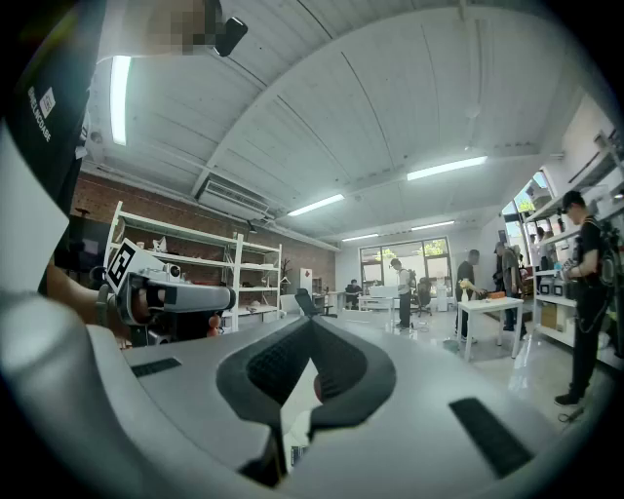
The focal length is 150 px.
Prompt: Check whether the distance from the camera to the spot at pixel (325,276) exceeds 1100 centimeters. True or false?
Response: False

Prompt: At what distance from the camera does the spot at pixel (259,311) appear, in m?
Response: Close to 2.596 meters.

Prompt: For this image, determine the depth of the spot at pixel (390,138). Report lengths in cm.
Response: That's 148.7 centimeters.

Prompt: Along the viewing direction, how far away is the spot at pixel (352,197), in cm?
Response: That's 291.5 centimeters.

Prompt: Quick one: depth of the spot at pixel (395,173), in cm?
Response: 198.0 centimeters or so.

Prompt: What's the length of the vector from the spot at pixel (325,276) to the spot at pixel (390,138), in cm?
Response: Best guess: 483.0 centimeters.

